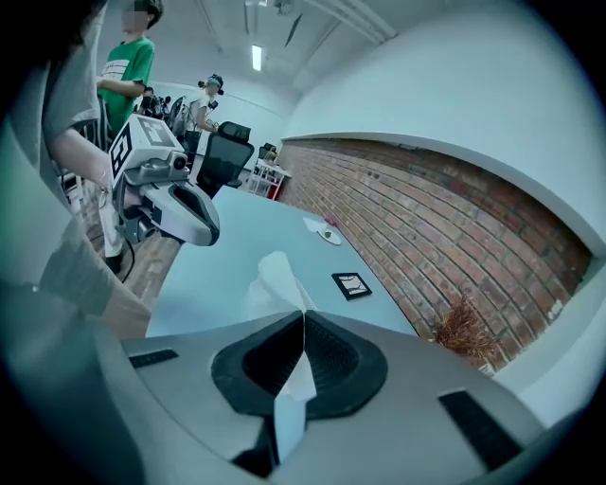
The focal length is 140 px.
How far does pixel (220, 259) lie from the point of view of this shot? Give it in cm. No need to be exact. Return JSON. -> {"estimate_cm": 35}
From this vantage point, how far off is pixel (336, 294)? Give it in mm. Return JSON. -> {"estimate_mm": 453}
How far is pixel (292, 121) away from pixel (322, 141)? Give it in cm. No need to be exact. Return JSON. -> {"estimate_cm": 248}
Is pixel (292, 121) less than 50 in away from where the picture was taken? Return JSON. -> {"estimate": false}
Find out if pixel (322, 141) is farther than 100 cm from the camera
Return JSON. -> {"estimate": true}
